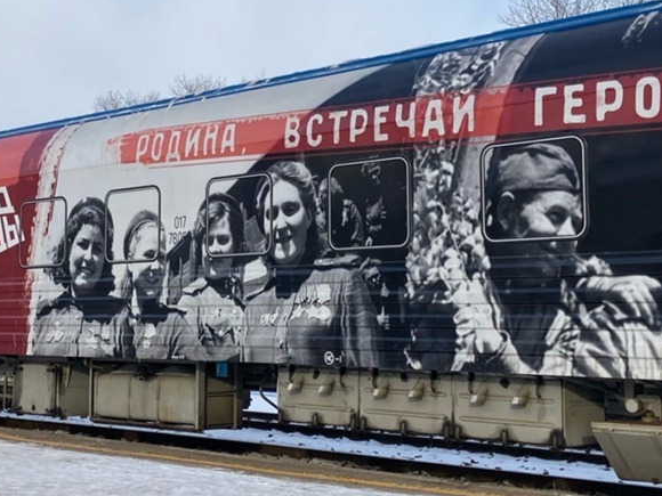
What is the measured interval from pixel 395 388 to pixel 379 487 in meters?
1.39

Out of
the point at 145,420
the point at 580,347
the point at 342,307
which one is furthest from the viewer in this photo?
the point at 145,420

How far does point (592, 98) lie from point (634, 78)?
338 mm

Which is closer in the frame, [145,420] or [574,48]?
[574,48]

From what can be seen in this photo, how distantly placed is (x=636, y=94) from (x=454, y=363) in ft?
8.26

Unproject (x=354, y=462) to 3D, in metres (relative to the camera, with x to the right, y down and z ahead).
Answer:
(0.22, 2.04, 10.48)

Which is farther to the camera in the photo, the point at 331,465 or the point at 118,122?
the point at 118,122

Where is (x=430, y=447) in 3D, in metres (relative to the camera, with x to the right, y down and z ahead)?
(1.12, 2.26, 12.49)

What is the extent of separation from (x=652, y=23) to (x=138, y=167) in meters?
5.70

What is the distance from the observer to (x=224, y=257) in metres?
10.6

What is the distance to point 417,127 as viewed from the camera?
9239mm

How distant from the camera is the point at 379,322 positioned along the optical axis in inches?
367

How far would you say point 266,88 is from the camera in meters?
10.8

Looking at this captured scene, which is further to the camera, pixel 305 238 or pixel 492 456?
pixel 492 456

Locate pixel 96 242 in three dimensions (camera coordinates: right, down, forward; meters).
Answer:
(-2.58, -0.06, 11.87)

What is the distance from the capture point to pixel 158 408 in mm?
11623

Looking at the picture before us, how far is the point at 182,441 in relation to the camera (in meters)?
12.7

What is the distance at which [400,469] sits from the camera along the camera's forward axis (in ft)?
33.4

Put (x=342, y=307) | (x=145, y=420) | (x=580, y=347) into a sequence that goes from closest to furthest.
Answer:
(x=580, y=347), (x=342, y=307), (x=145, y=420)

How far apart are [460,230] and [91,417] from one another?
5540 millimetres

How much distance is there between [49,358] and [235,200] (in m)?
3.78

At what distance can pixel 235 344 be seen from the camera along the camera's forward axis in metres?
10.4

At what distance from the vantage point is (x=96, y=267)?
467 inches
